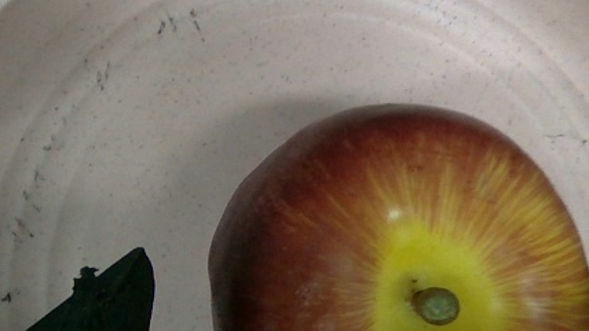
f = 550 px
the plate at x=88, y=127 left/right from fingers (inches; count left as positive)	+2.9
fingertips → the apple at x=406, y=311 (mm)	14
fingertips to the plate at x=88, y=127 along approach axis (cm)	5.5
